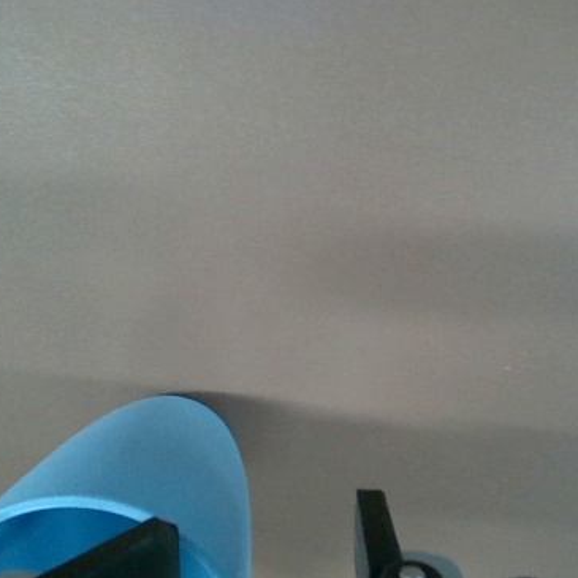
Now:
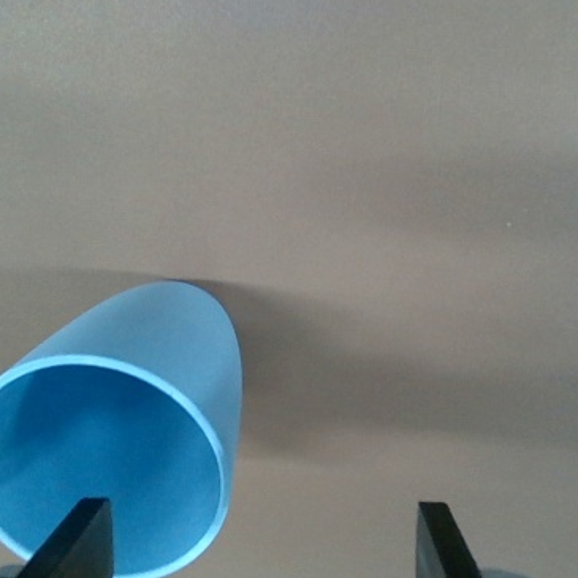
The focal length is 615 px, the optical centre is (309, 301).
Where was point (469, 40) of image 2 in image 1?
[462, 182]
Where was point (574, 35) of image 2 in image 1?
[569, 177]
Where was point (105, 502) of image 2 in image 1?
on the gripper
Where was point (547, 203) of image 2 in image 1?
[549, 345]
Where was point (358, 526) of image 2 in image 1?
out of view
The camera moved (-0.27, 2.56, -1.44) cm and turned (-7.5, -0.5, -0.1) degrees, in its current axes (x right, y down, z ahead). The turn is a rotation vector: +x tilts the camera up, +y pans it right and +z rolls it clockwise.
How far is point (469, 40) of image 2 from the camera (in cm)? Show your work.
Match in image 1: (462, 182)
Lens distortion: small
Corrected for the turn = (462, 182) rotated by (7.5, 0.5, 0.1) degrees = (473, 96)
Disparity in y = 96 - 40 = 56 px
Pixels from centre = 96 - 301 = -205 px
Depth = (focal length × move down - pixels from centre × move ahead) / disparity = (615 × 2.56 - (-205) × (-1.44)) / 56 = (1574.4 - 295.2) / 56 = 1279.2 / 56 = 22.8 cm
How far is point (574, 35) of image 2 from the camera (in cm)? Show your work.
Match in image 1: (569, 177)
Lens distortion: small
Corrected for the turn = (569, 177) rotated by (7.5, 0.5, 0.1) degrees = (585, 90)
Disparity in y = 90 - 35 = 55 px
Pixels from centre = 90 - 301 = -211 px
Depth = (focal length × move down - pixels from centre × move ahead) / disparity = (615 × 2.56 - (-211) × (-1.44)) / 55 = (1574.4 - 303.84) / 55 = 1270.56 / 55 = 23.1 cm
